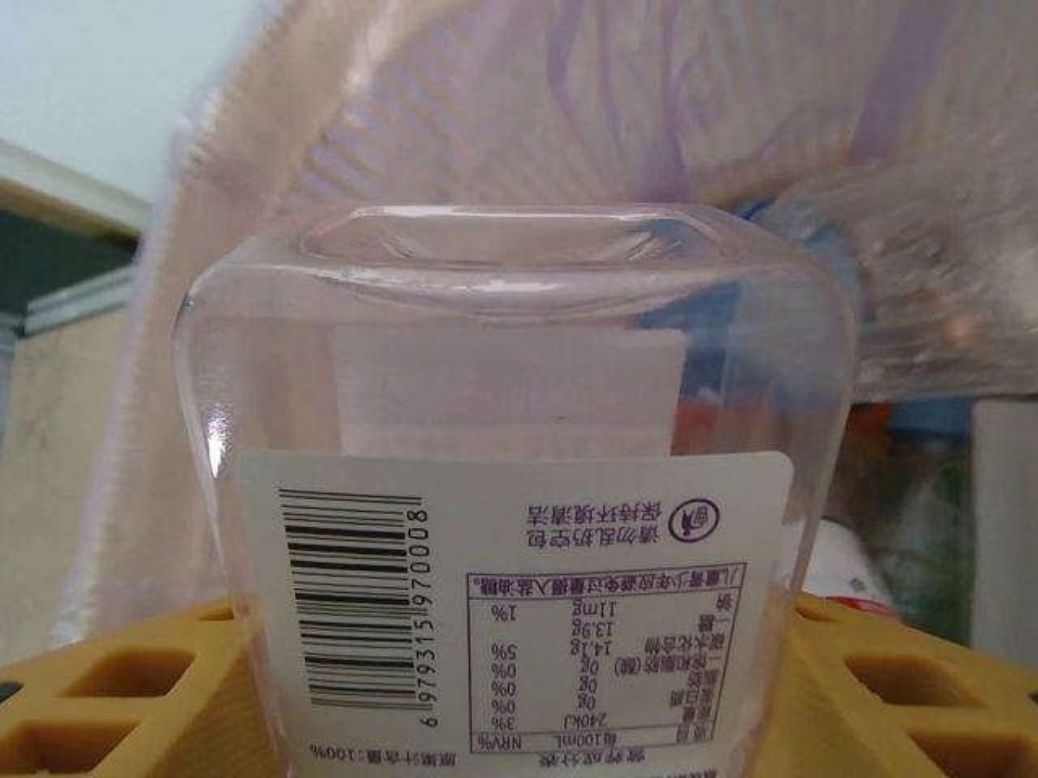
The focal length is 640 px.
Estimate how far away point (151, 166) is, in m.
0.610
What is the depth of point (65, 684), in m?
0.066
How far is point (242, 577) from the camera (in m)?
0.064
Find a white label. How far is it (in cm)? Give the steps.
Location: (474, 616)
Edge pixels: (264, 614), (761, 615)
Size in the image = √((761 − 264)² + (615 − 614)²) = 497 px
True size ≈ 5.0 cm
Distance from the camera = focal length × true size / size in the image = 640 × 5.0 / 497 = 6.4 cm
